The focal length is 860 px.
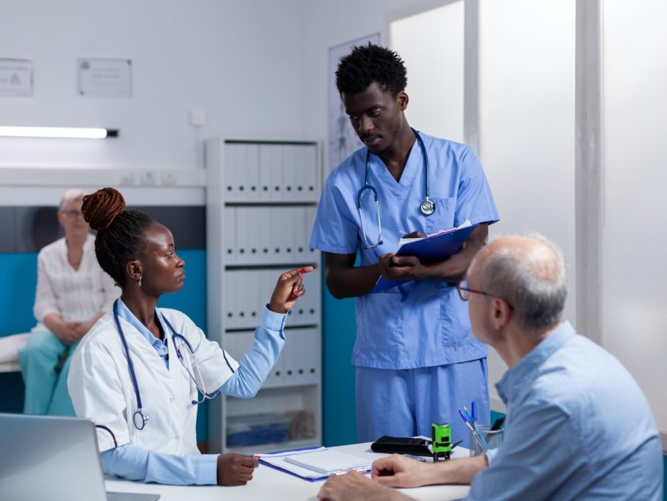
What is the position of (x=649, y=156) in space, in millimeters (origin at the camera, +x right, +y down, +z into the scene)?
(932, -279, 2564)

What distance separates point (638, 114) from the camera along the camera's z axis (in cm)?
260

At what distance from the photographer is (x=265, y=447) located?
4.46 m

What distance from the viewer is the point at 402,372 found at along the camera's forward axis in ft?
7.59

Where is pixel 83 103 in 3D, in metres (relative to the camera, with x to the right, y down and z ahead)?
(-1.26, -0.74, 4.35)

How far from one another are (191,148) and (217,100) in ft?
0.97

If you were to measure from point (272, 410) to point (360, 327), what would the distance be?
2.35m

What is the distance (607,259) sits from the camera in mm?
2708

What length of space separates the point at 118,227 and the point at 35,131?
246cm

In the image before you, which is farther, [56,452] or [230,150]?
[230,150]

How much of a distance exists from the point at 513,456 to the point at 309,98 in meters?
3.58

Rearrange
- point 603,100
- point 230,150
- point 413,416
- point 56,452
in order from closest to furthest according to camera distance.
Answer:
point 56,452, point 413,416, point 603,100, point 230,150

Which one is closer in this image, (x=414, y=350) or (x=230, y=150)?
(x=414, y=350)

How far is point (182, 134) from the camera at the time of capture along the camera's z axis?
455 centimetres

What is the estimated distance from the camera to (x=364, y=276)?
231 cm

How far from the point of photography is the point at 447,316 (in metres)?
2.36

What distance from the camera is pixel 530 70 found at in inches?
121

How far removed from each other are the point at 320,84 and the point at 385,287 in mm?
2417

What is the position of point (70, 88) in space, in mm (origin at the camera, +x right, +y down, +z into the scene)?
(-1322, -812, 4320)

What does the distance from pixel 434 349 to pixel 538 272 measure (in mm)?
954

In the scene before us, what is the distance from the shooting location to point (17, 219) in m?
4.21

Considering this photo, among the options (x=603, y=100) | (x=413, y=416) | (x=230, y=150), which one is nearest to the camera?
(x=413, y=416)

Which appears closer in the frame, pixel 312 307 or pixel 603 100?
pixel 603 100
